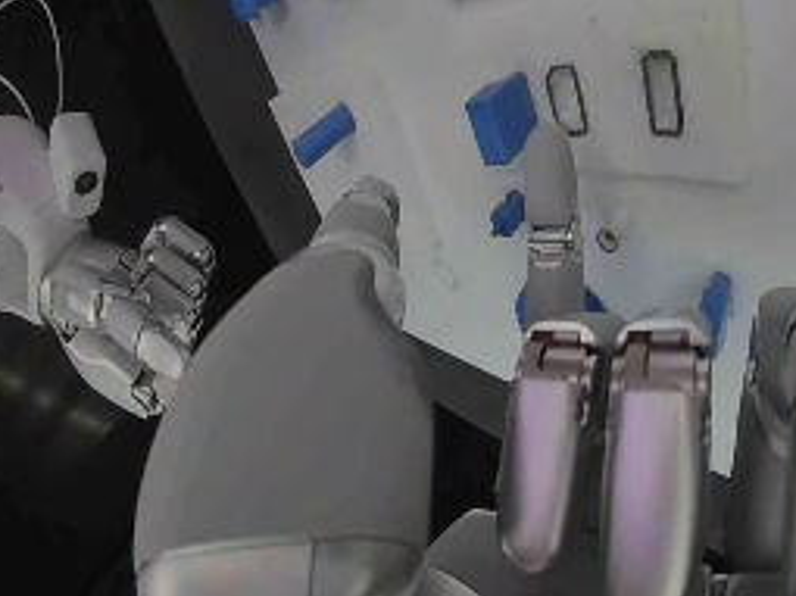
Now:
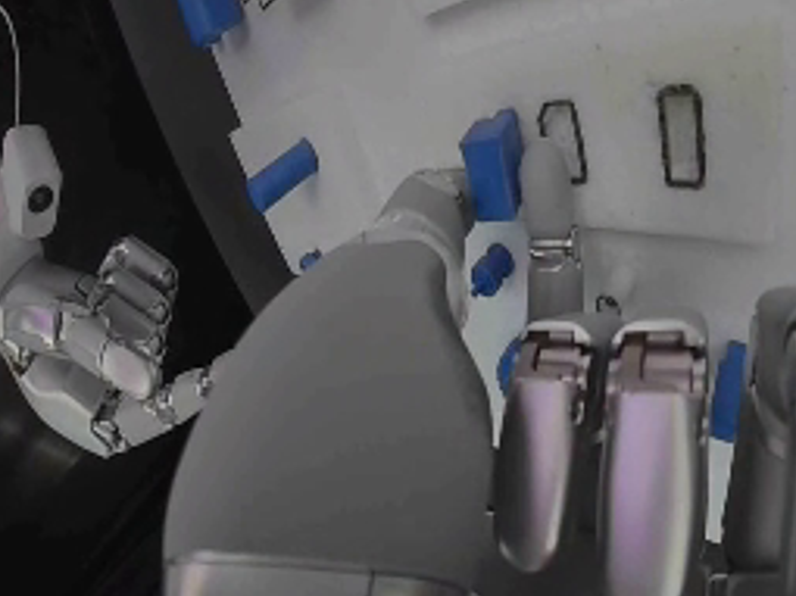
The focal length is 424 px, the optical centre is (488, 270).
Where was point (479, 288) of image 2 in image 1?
[498, 229]
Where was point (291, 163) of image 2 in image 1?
[330, 126]
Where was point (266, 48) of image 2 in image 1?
[305, 23]
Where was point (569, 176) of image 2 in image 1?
[570, 133]
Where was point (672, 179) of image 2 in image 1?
[657, 129]
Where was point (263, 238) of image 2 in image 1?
[300, 200]
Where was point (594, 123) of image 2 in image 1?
[591, 82]
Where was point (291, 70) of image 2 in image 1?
[329, 42]
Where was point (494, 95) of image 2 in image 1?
[508, 60]
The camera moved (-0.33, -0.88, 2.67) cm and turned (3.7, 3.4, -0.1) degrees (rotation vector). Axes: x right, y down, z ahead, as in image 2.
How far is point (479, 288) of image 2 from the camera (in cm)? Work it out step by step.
In image 1: (498, 229)
Lens distortion: too large to triangulate
Estimated depth ≈ 17.7 cm
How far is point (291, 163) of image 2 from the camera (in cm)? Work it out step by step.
In image 1: (330, 126)
Lens distortion: too large to triangulate
Estimated depth ≈ 19.9 cm
